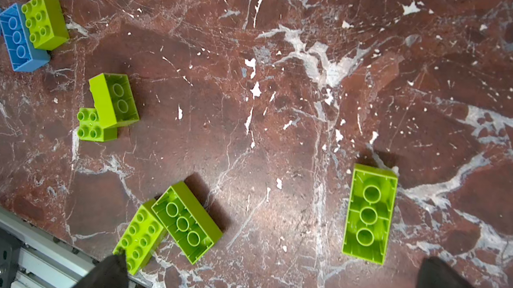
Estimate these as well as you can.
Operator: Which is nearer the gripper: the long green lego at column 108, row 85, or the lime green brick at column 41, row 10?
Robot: long green lego
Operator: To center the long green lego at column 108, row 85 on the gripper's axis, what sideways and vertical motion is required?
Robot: left: 155 mm, then down: 32 mm
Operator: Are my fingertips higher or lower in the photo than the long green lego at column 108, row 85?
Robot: lower
